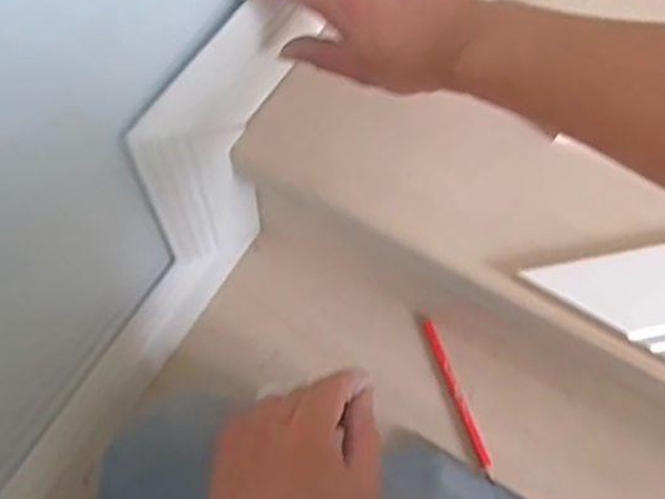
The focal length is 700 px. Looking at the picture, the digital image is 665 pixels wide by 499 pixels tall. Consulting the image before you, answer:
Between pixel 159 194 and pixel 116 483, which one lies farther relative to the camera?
pixel 159 194

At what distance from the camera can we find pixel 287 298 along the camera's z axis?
67.2cm

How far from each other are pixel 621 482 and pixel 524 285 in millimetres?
245

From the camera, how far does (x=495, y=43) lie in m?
0.40

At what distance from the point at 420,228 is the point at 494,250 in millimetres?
57

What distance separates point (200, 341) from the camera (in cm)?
66.2

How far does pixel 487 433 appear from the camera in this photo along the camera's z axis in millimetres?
616

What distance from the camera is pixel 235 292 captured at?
2.234 feet

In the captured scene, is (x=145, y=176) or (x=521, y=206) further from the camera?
(x=521, y=206)

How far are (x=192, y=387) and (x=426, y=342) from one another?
0.716 ft

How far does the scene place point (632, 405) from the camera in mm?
633

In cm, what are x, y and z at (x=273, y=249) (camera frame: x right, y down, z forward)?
(-5.8, 0.0, 69.1)

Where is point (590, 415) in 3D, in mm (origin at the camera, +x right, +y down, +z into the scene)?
(230, 148, 627)

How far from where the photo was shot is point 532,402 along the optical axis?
2.062 feet

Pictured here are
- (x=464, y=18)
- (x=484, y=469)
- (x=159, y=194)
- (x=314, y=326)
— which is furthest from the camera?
(x=314, y=326)

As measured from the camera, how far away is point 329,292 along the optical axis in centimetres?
66.9

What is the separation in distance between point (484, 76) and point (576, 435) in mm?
359

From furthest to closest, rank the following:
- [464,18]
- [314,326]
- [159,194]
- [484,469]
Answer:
[314,326]
[484,469]
[159,194]
[464,18]

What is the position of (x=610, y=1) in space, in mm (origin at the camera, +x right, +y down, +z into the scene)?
(237, -212, 602)

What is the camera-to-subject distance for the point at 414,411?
630 millimetres

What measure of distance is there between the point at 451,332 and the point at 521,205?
0.590 feet

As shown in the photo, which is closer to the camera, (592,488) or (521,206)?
(521,206)

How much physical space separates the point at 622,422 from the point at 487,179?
277 mm
